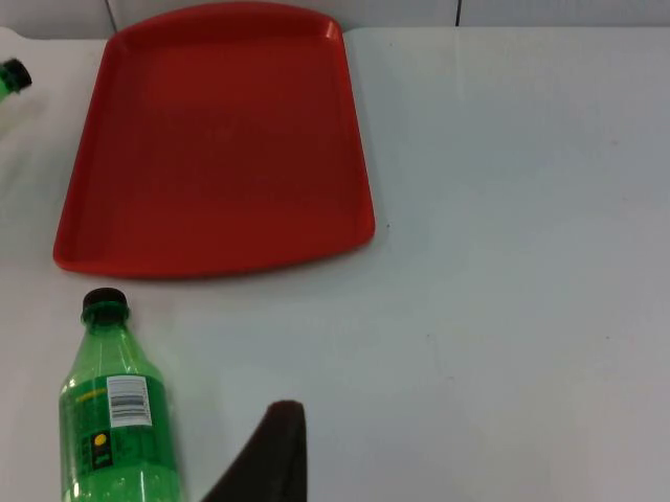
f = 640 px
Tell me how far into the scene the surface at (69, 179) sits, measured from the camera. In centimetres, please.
Approx. 58.4 cm
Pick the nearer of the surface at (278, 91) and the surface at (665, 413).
The surface at (665, 413)
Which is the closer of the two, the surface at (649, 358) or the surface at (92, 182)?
The surface at (649, 358)
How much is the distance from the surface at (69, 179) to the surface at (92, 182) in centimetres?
Approx. 2.5 cm
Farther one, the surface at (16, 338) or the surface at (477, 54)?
The surface at (477, 54)
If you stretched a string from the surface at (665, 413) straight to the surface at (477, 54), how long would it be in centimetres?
Approx. 42.9 cm
